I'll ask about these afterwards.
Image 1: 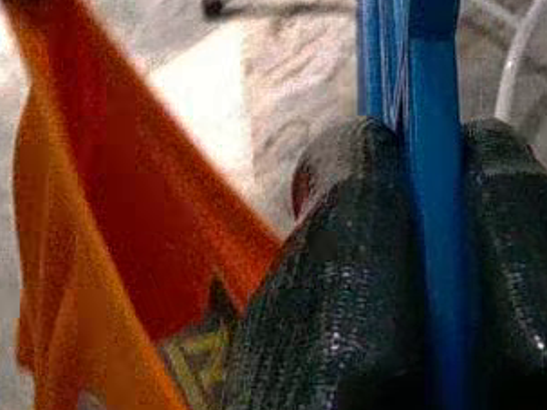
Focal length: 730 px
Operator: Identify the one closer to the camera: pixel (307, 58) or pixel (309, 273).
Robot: pixel (309, 273)
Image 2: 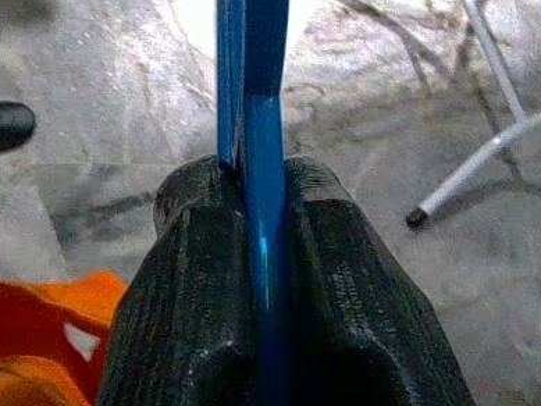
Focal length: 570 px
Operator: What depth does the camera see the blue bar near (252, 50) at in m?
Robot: 0.076 meters
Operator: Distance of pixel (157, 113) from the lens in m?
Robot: 0.843 meters
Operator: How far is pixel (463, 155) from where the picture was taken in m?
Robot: 1.085 meters
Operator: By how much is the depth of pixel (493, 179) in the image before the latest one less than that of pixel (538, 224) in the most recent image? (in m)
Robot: 1.045 meters
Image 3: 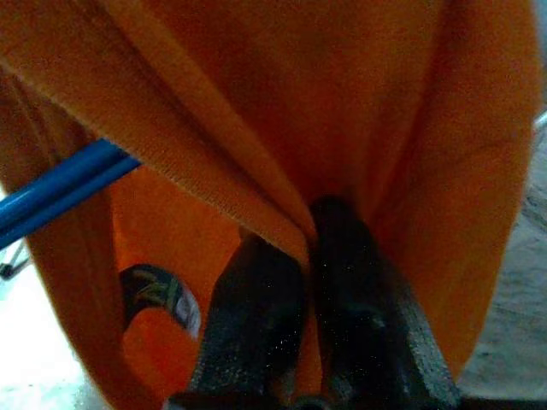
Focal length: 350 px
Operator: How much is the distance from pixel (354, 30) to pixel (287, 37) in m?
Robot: 0.013 meters
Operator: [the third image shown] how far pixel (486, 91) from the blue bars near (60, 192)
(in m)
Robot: 0.101 meters
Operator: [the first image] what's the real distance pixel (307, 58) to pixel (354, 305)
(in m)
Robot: 1.043 meters
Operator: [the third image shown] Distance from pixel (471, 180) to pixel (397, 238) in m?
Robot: 0.023 meters
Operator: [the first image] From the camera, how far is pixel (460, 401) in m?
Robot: 0.066 meters
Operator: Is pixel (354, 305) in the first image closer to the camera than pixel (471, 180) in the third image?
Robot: yes
